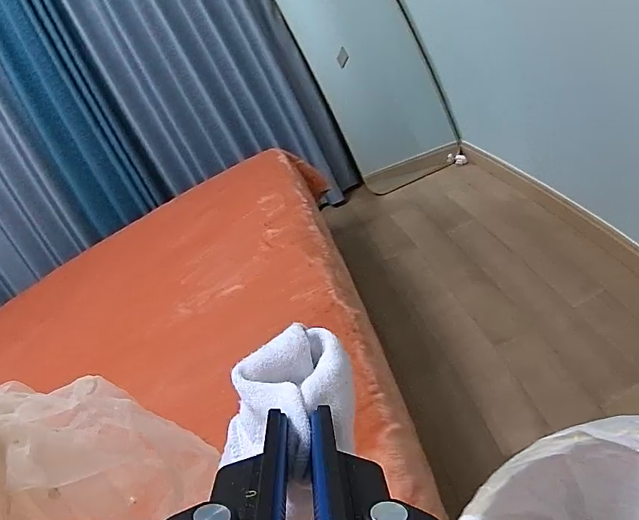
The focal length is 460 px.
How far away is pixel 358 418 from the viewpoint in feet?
1.571

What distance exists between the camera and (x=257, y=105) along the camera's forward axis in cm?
191.8

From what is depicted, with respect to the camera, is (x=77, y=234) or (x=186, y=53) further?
(x=77, y=234)

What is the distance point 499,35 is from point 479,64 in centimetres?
23.3

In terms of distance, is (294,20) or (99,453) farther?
(294,20)

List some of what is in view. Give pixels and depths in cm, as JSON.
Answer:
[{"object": "orange plush bed cover", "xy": [161, 286], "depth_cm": 98.1}, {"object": "white towelling sock", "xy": [296, 368], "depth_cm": 13.5}]

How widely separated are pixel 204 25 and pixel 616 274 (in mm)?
1747

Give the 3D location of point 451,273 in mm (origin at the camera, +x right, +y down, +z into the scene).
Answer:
(409, 36, 1413)

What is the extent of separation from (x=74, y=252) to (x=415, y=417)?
1.762 m

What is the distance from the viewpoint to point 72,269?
1.476 m

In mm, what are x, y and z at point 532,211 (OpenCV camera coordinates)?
(734, -180, 1495)

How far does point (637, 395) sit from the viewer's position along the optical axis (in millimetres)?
799

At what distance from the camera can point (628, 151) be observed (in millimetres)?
944

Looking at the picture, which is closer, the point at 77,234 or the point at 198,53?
the point at 198,53

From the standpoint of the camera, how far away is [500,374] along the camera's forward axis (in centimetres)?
102.1

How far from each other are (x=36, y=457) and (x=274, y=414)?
0.372 feet

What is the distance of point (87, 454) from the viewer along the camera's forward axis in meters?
0.156

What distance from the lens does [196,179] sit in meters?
1.993
